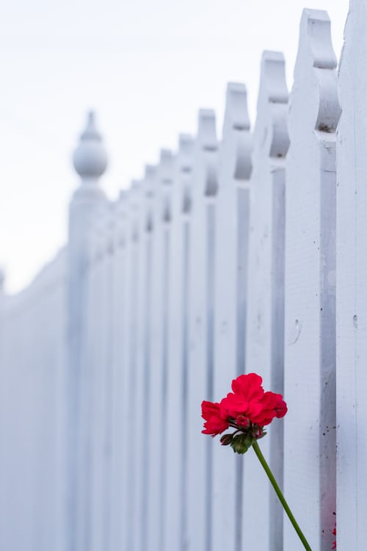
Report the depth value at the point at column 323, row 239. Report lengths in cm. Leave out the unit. 109.3
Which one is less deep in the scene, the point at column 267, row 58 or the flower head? flower head
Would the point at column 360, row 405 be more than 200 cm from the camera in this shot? no
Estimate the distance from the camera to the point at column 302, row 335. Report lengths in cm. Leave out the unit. 111.7
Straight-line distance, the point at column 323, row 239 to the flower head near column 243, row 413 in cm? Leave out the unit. 19.8
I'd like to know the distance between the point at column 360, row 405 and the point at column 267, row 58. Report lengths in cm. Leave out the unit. 40.0
